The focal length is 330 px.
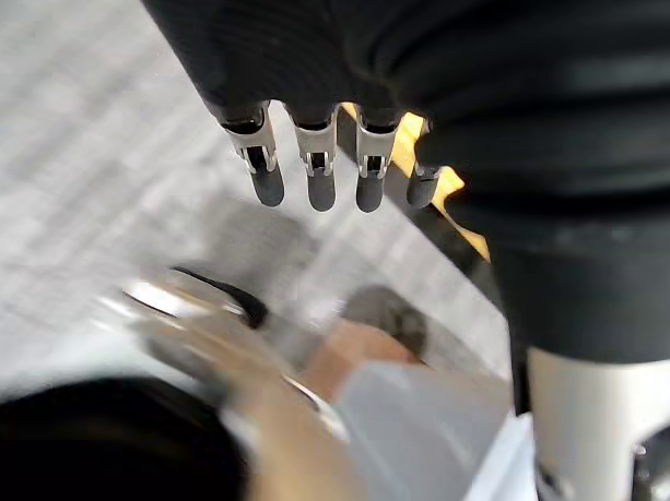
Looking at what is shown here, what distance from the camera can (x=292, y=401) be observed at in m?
0.17

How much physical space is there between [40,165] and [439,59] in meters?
0.60

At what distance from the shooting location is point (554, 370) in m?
0.06

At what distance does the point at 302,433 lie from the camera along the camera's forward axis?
152mm

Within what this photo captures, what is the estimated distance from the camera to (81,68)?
48.8 cm

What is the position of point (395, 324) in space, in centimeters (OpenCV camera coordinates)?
(12.1, 15.0, 65.0)

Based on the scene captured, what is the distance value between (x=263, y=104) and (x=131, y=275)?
0.49 metres

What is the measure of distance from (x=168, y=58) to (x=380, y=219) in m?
0.44

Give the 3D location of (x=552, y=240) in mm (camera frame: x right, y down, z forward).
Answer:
(33, -1, 50)

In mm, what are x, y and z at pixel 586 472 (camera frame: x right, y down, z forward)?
(51, 45, 64)

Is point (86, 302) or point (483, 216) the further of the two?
point (86, 302)

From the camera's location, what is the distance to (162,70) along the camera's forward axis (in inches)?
20.59

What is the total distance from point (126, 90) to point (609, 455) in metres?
0.64

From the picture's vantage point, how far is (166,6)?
0.215 ft

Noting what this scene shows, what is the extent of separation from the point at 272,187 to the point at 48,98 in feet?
1.68

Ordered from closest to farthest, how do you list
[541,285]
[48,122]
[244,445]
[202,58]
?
[541,285], [202,58], [244,445], [48,122]

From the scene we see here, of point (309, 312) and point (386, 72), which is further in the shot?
point (309, 312)

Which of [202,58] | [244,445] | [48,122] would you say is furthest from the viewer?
[48,122]

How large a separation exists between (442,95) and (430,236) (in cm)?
65.3

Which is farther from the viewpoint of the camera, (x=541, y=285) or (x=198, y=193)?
(x=198, y=193)

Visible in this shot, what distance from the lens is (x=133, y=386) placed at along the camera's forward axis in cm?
15.8

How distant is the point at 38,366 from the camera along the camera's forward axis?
0.46 m

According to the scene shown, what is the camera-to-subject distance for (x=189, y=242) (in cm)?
52.8
